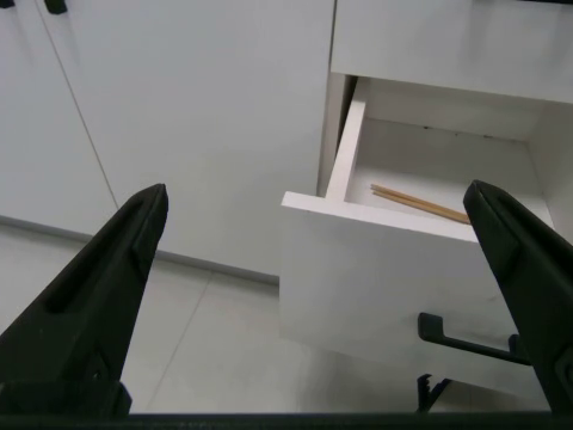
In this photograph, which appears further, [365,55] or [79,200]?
[79,200]

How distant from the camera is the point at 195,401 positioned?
0.70 meters

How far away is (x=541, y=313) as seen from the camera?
91mm

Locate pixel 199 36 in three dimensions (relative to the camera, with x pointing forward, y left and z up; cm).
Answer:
(49.3, 10.8, 22.2)

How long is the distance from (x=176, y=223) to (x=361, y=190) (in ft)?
1.17

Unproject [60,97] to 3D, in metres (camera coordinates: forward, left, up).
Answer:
(0.612, 0.351, 0.182)

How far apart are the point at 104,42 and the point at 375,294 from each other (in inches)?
18.89

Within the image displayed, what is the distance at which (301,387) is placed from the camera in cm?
71.6

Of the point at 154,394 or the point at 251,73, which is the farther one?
the point at 154,394

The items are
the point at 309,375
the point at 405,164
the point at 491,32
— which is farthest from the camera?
the point at 309,375

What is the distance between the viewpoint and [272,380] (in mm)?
725

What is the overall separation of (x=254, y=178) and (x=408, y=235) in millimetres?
358

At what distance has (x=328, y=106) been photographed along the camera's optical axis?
516 mm

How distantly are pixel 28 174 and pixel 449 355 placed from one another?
78.6 cm

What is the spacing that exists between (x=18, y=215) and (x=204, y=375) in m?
0.54

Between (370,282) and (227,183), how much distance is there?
14.11 inches

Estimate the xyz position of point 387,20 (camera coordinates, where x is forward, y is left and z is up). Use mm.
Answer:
(431, -110, 213)

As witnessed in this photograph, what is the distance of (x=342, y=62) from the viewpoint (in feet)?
1.55

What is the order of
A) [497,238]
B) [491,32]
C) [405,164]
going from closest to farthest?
[497,238], [491,32], [405,164]

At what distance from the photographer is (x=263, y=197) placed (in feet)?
2.09

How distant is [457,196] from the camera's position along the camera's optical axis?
1.899 ft

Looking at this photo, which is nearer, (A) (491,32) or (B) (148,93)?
(A) (491,32)

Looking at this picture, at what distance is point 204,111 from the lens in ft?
1.84
